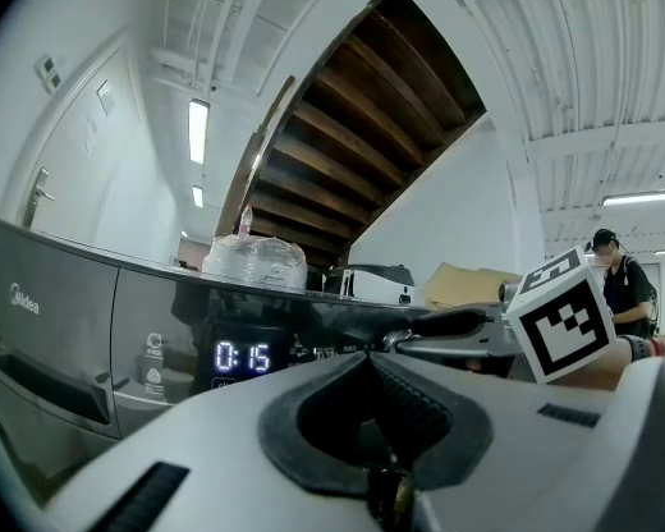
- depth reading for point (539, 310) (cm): 7.7
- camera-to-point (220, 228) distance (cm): 162.1
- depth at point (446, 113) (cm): 114.9
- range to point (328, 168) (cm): 147.6
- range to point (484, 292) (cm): 62.5
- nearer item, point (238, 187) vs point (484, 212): point (484, 212)
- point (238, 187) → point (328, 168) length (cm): 87.3
